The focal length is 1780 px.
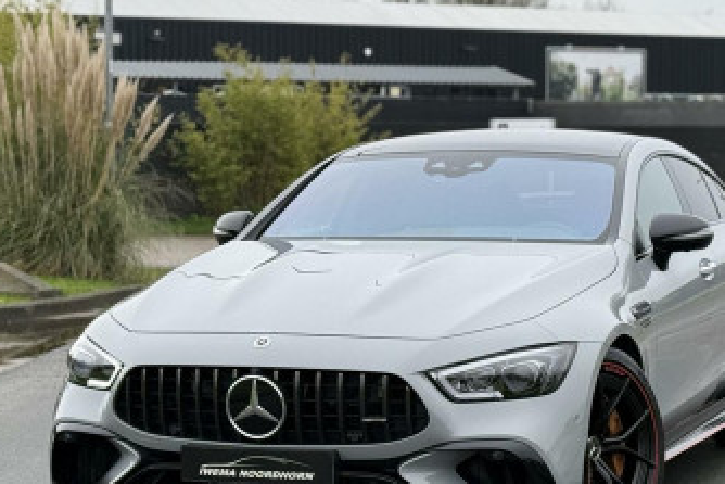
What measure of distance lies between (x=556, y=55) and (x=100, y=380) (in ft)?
168

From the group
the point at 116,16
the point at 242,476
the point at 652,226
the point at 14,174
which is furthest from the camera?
the point at 116,16

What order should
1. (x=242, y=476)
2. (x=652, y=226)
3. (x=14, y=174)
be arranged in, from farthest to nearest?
(x=14, y=174) > (x=652, y=226) > (x=242, y=476)

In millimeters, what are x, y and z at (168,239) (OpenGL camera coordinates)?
(-2165, 24, -19830)

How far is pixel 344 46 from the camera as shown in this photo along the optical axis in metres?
54.0

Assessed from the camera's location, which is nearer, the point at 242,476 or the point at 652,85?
the point at 242,476

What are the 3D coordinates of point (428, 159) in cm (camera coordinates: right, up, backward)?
(28, 35, -762)

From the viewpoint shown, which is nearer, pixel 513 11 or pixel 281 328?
pixel 281 328

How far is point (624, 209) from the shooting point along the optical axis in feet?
23.3

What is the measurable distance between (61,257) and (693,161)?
36.9 feet

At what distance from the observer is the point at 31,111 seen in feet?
60.6

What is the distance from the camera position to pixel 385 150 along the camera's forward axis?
307 inches

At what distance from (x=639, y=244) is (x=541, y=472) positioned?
162cm

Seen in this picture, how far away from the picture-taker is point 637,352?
21.4 feet

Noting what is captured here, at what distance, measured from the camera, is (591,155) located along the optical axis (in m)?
7.51

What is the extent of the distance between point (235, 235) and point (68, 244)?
11406 mm

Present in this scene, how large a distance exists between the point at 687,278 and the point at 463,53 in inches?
1917

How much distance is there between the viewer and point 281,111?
31987 millimetres

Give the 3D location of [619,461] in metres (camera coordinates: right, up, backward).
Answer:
(0.93, -0.79, -6.41)

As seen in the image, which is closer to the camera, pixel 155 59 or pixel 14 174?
pixel 14 174

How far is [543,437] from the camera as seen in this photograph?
572cm

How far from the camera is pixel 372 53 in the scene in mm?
54429

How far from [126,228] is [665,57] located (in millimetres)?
42216
